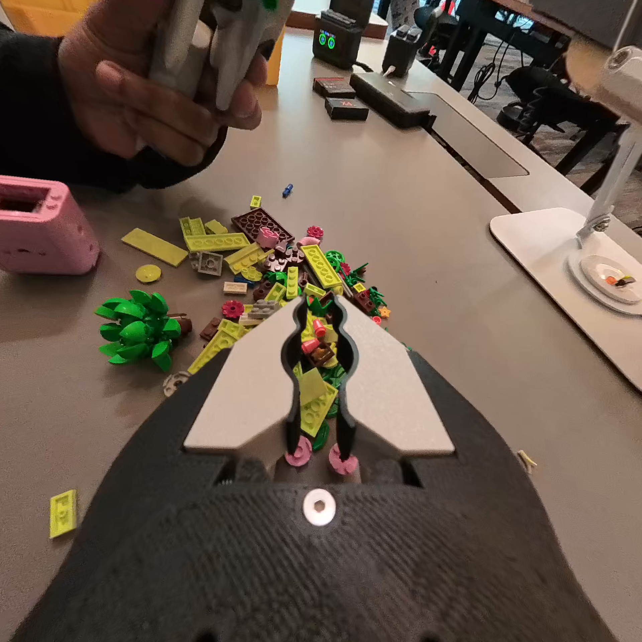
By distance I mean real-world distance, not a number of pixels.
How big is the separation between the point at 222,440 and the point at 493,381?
0.205 m

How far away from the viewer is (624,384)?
0.222 meters

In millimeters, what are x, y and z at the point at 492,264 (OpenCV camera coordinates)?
(173, -57, 273)

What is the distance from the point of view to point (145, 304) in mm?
152

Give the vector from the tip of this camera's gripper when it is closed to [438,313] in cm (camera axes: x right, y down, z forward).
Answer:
(9.8, 0.8, 7.3)

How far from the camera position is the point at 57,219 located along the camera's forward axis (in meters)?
0.151

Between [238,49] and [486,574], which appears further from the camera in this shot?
[238,49]

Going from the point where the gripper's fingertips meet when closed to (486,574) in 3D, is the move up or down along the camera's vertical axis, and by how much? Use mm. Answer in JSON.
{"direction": "down", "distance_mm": 54}

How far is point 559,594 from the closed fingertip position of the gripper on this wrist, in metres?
0.130

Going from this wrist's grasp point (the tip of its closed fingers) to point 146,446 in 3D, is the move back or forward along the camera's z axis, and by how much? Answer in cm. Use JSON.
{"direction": "back", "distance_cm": 8.9}

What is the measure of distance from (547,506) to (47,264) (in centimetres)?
33.9

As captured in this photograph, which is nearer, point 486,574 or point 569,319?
point 486,574

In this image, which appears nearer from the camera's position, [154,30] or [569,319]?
[154,30]

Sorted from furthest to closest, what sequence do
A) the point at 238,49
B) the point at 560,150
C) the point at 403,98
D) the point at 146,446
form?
the point at 560,150 > the point at 403,98 > the point at 238,49 > the point at 146,446

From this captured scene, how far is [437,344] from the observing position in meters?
0.209

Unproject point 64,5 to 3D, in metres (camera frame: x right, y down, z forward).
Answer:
(-0.264, -0.324, 0.276)

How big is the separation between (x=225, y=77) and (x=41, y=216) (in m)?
0.126

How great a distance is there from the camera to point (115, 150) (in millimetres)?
199

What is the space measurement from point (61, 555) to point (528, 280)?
382 millimetres

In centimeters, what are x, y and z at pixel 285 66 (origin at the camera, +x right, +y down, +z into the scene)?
(-5.9, -42.2, 44.6)

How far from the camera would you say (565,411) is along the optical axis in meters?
0.199

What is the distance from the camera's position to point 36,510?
12.2 centimetres

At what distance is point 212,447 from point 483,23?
235.3 cm

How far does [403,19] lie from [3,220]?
151.14 inches

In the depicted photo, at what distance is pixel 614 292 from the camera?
264 mm

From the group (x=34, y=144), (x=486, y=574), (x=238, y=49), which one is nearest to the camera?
(x=486, y=574)

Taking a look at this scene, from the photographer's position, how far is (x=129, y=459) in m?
0.061
